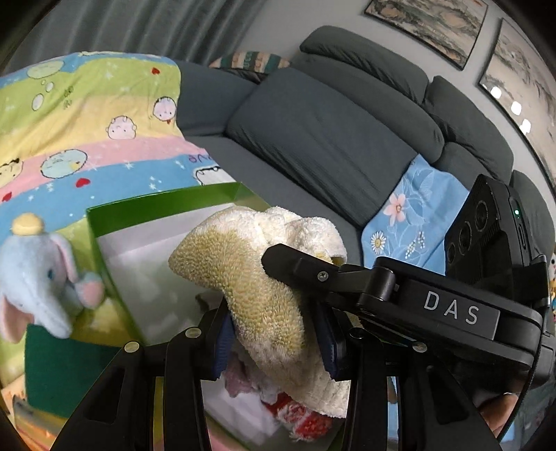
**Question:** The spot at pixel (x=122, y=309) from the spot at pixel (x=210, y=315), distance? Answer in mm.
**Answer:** 72 mm

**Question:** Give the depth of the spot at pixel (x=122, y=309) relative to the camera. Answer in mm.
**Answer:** 108 mm

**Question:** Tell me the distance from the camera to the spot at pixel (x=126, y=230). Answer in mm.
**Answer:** 175 mm

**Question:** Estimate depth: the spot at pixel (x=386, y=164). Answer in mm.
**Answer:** 533 mm

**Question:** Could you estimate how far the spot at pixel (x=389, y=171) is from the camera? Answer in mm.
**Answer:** 529 mm

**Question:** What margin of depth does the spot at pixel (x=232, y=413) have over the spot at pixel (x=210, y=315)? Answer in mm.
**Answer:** 36 mm

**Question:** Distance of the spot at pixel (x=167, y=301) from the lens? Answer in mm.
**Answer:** 183 mm

